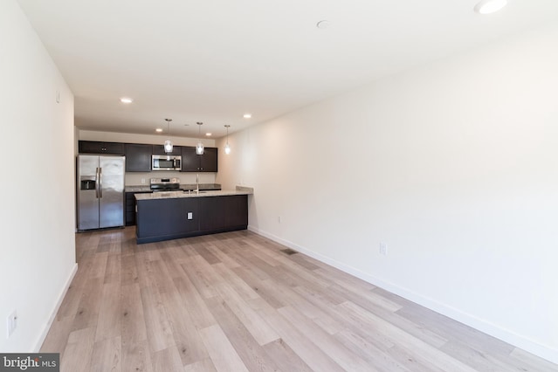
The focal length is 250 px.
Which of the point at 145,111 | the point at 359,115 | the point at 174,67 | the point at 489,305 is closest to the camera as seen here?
the point at 489,305

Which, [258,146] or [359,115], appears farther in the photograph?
[258,146]

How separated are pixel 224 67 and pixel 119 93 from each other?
1705 mm

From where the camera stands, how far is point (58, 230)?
99.4 inches

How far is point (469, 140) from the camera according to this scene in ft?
7.17

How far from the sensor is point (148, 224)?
4620 millimetres

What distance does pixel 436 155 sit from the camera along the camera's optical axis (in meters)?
2.41

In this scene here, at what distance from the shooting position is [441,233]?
239cm

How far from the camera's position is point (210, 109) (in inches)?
164

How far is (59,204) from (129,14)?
6.61ft

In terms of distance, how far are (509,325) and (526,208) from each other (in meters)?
0.92

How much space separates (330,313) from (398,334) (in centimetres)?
57

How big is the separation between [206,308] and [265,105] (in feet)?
9.43

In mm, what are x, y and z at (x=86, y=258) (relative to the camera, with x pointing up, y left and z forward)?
(-1078, 2837, 3759)

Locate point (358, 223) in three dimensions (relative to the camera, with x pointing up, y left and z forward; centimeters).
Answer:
(-46, -99, 317)

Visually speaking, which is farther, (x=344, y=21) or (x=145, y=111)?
(x=145, y=111)

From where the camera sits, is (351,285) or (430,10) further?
(351,285)

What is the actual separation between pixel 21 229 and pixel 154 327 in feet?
3.95

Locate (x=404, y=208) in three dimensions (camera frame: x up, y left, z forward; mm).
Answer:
(-234, -1318, 2673)

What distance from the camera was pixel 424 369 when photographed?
1.69 metres

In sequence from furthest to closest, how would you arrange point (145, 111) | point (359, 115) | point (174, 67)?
point (145, 111) → point (359, 115) → point (174, 67)

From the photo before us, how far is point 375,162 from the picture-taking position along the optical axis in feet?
9.68

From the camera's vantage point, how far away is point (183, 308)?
243 cm
